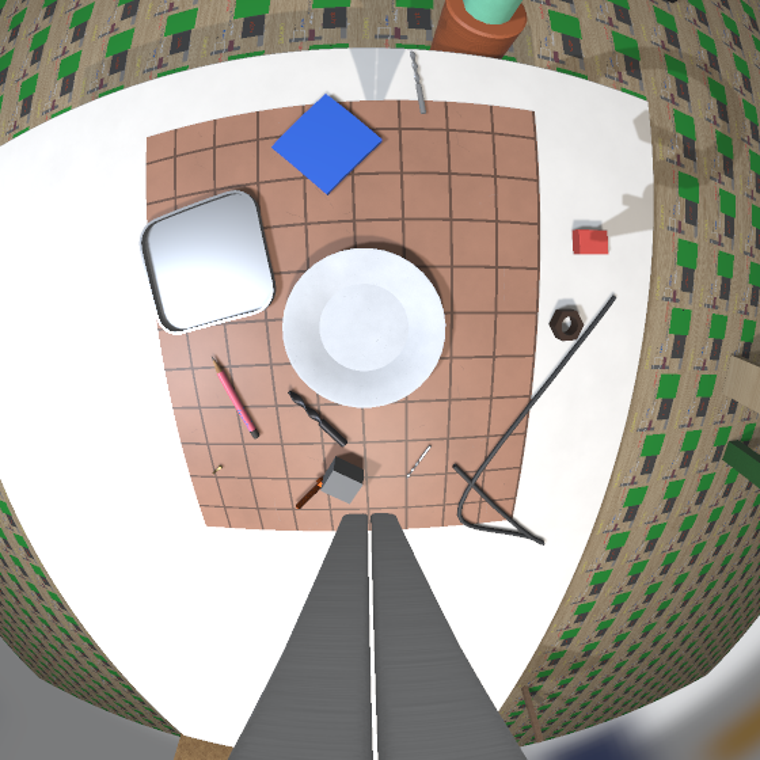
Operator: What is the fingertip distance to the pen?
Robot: roughly 33.2 cm
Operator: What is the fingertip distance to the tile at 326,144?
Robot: roughly 34.2 cm
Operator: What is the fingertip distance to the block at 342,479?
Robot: roughly 31.0 cm
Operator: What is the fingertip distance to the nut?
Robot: roughly 36.3 cm
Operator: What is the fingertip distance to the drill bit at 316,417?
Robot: roughly 30.9 cm
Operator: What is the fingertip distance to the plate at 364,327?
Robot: roughly 29.0 cm
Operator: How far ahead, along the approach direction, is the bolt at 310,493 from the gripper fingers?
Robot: roughly 28.5 cm
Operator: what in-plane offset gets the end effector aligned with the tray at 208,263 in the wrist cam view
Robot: 16.4 cm left, 6.8 cm up
